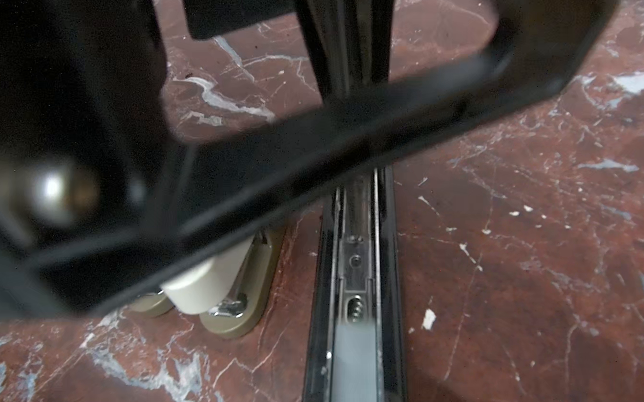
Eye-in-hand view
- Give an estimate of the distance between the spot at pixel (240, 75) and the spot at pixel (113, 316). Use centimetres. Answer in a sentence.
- The distance from the spot at pixel (240, 75) to the spot at pixel (113, 316) is 17.3 cm.
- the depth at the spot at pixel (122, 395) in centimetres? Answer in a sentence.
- Seen from the camera, the spot at pixel (122, 395) lies at a depth of 13.7 cm.
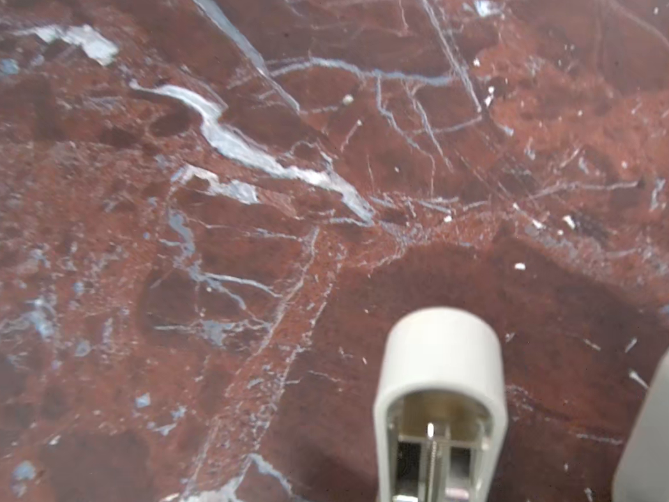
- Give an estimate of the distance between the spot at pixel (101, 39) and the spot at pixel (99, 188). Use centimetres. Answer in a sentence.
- The distance from the spot at pixel (101, 39) to the spot at pixel (99, 188) is 8.0 cm.
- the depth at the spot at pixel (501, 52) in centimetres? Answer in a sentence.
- Seen from the camera, the spot at pixel (501, 52) lies at a depth of 18.6 cm.
